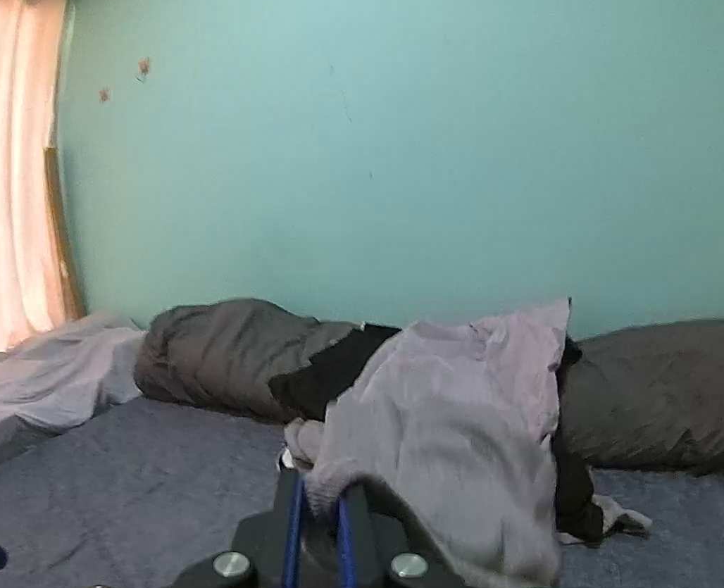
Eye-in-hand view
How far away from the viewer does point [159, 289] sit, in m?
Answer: Its depth is about 1.476 metres.
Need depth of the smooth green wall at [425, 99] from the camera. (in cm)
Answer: Maybe 104.1 centimetres.
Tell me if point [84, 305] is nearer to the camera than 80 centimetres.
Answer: No.
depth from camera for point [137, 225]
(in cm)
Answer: Roughly 147.0 centimetres.
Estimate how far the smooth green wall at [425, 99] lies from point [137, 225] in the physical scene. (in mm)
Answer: Just about 1107 millimetres.
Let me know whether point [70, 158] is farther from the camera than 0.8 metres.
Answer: Yes.
